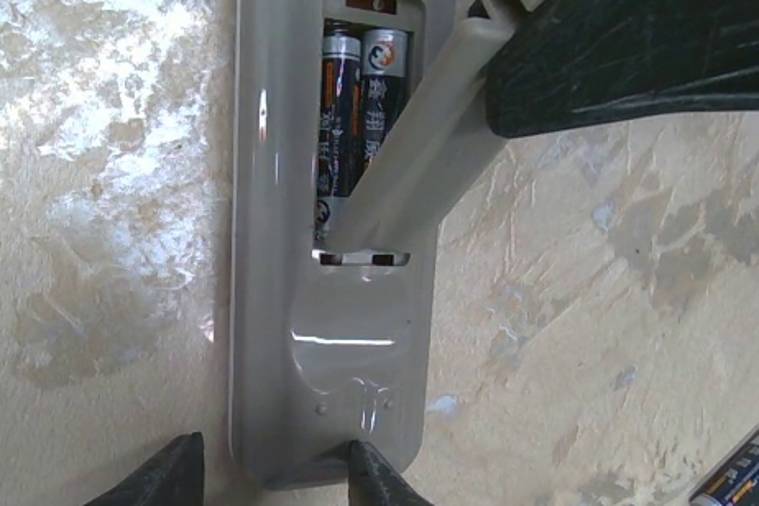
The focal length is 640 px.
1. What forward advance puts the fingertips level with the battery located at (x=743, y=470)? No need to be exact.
Around 4 cm.
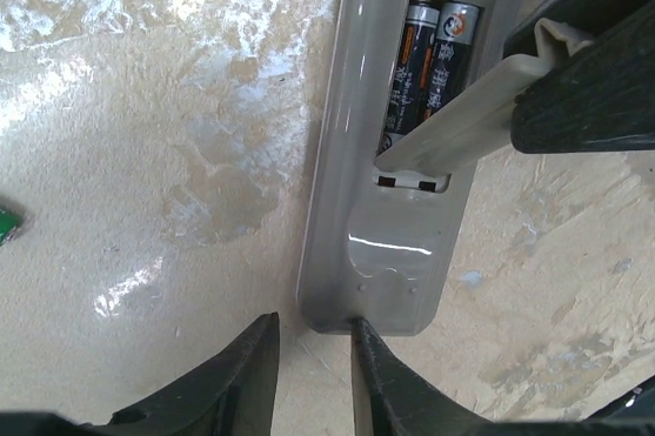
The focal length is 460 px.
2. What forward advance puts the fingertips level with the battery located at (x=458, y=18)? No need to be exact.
Around 4 cm.
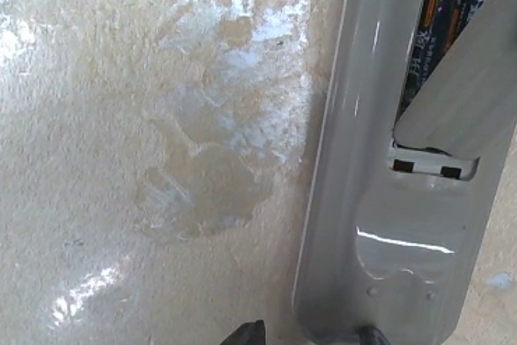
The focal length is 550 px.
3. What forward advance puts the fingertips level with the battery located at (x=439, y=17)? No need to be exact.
Around 4 cm.
